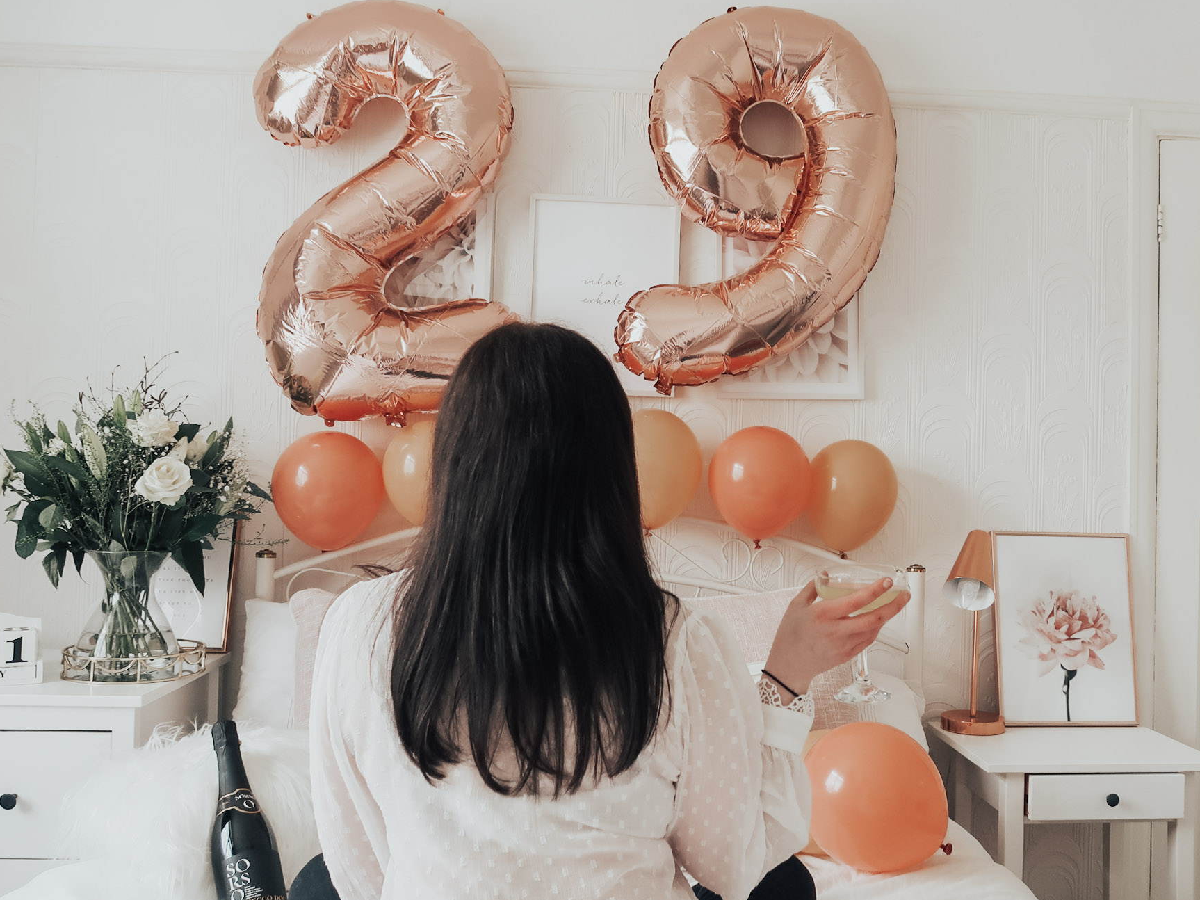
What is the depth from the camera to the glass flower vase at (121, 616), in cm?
178.6
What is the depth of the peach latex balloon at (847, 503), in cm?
196.2
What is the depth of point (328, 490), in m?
1.915
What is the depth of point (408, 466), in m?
1.894
